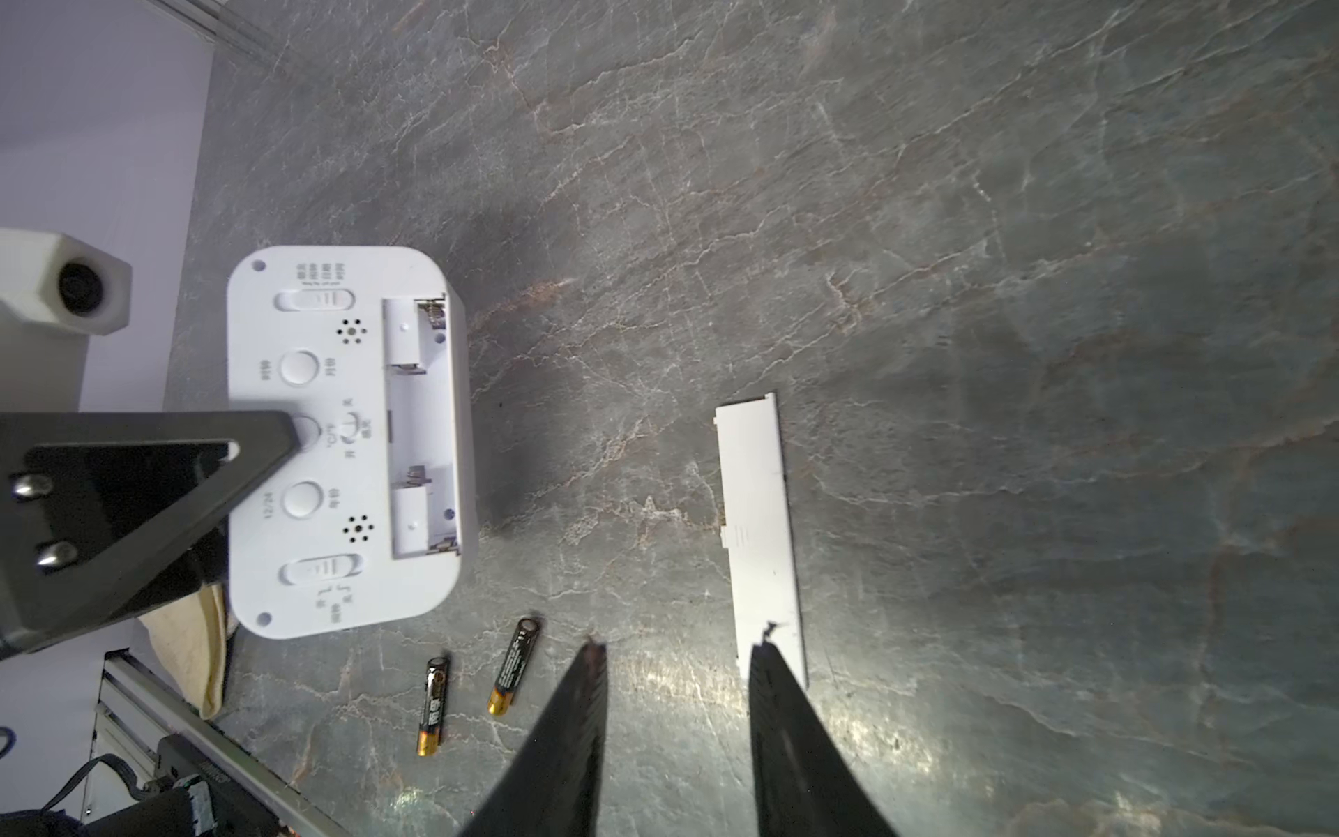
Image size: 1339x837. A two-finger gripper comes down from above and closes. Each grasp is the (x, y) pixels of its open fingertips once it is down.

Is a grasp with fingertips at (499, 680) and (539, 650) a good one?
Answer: No

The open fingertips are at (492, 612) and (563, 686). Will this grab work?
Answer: Yes

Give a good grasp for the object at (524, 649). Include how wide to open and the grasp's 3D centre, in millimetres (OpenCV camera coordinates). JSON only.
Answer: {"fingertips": [[499, 645], [540, 687]], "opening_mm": 31, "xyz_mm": [-74, 117, 227]}

